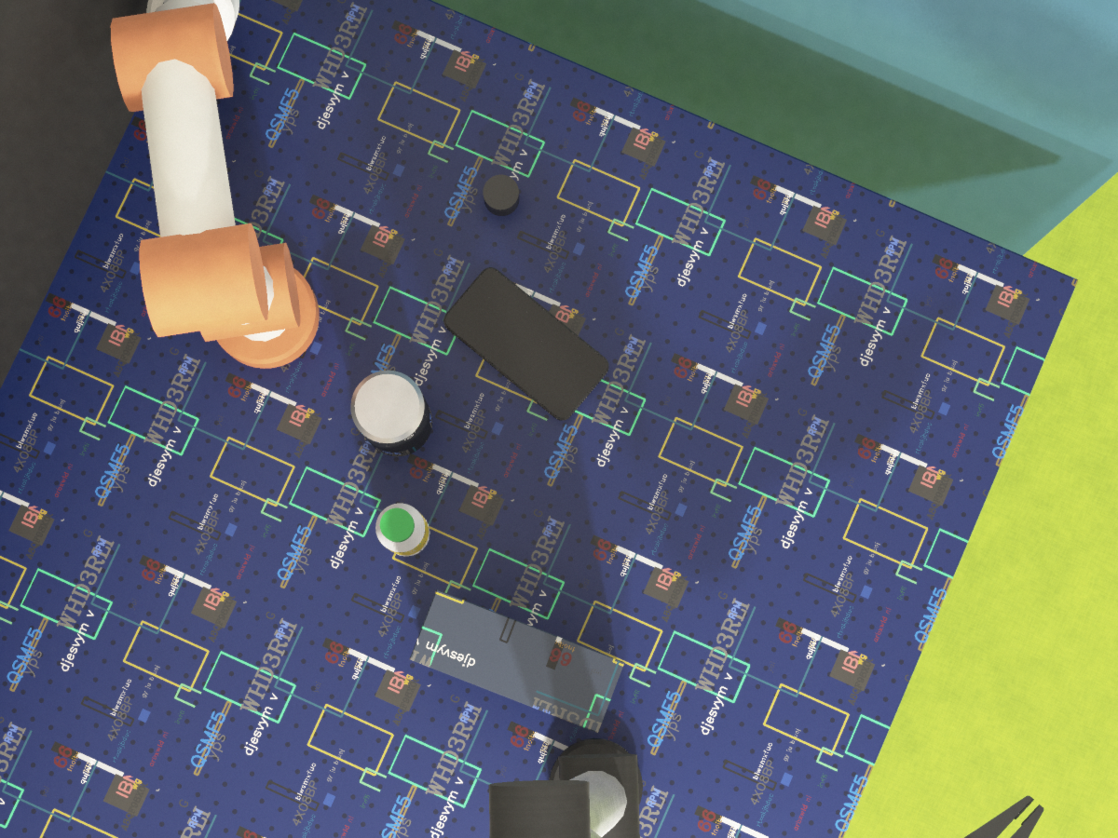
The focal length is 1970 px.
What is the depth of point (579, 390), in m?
1.879
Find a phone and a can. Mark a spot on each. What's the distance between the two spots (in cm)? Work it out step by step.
Phone: pixel (525, 344), depth ≈ 188.5 cm
Can: pixel (391, 412), depth ≈ 176.2 cm
Gap across the image ≈ 13.5 cm
Depth gap = 188.5 - 176.2 = 12.3 cm
Distance = √(gap across the image² + depth gap²) = √(13.5² + 12.3²) = 18.3 cm
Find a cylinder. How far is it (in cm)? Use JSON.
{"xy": [501, 195], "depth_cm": 188.3}
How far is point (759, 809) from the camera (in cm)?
183.9
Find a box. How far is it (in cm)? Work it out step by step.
Position in the image: (517, 661)
Edge pixels: (423, 624), (610, 697)
Apparent size = √((610 - 423)² + (697 - 624)²) = 201 px
Real size ≈ 16.7 cm
Depth = focal length × real size / apparent size = 1970 × 16.7 / 201 = 163.7 cm
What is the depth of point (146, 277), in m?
1.497
